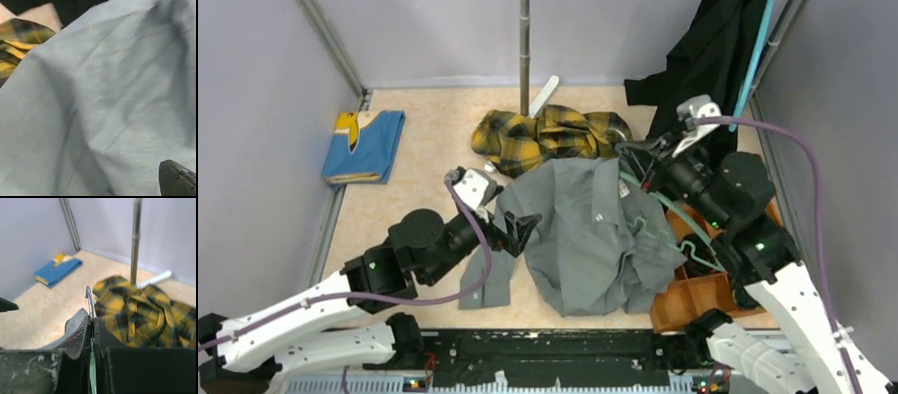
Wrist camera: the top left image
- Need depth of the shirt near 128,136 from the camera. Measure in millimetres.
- 237 mm
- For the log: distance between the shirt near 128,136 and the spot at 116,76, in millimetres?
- 48 mm
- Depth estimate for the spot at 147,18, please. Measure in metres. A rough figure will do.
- 0.23 m
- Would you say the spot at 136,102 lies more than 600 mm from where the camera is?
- no
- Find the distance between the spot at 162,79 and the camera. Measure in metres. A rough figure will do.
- 0.23 m
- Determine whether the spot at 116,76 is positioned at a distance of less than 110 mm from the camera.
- no
